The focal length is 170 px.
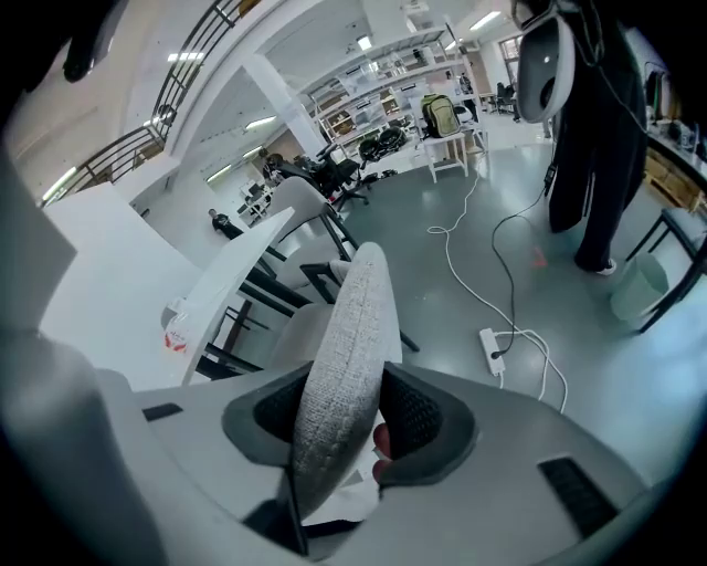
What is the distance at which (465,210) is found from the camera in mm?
1121

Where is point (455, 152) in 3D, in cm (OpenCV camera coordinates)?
(119.1, -149.4, 144.7)

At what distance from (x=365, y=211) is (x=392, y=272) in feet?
3.297

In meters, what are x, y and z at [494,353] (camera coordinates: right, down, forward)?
(0.610, 0.306, 0.555)

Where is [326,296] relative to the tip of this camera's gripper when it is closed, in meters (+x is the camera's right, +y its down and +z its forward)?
(-0.083, 0.000, 0.476)

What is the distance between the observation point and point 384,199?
177.7 centimetres

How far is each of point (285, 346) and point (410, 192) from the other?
5.942ft

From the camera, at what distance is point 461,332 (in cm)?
70.8

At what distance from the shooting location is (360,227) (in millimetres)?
1663

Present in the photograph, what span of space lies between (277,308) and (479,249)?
1331 millimetres

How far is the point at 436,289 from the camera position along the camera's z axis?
905 mm

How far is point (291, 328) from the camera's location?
2.009 ft

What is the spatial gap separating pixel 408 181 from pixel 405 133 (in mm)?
782

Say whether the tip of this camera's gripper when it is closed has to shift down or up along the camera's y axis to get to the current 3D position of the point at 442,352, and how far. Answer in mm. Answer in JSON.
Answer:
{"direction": "down", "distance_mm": 282}

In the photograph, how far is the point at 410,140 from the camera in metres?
1.735

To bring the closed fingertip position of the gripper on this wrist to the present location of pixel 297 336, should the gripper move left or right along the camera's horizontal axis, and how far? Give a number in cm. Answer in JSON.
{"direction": "left", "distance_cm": 19.0}

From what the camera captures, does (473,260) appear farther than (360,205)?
No

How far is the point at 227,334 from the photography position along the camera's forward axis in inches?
61.41

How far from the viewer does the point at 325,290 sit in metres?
0.559

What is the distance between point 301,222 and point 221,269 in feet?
1.751

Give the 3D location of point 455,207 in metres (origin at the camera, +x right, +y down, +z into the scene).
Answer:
(0.861, -0.620, 1.189)

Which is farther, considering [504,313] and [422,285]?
[422,285]

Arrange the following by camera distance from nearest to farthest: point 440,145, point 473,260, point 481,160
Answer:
point 473,260
point 481,160
point 440,145

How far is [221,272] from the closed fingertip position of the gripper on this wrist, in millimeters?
566

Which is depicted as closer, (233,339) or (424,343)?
(424,343)

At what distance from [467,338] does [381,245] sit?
927 millimetres

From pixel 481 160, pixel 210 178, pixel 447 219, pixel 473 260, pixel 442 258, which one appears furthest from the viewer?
pixel 210 178
